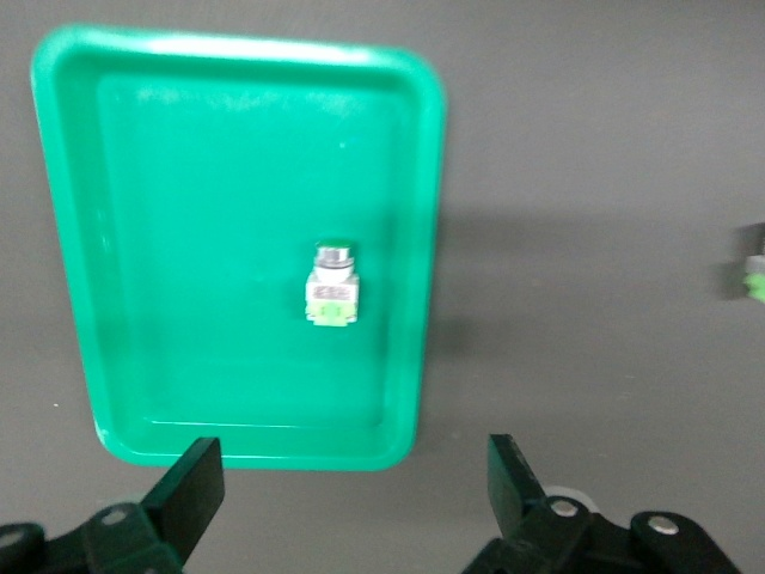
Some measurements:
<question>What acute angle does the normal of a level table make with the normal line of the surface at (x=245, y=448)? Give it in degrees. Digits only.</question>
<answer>61</answer>
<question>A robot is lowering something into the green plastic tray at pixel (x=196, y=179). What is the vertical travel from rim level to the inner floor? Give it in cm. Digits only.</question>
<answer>3</answer>
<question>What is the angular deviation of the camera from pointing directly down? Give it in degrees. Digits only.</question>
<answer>19</answer>
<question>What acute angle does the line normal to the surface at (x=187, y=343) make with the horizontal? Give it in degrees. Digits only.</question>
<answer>89</answer>
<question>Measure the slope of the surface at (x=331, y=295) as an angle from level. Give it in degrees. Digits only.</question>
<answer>1</answer>
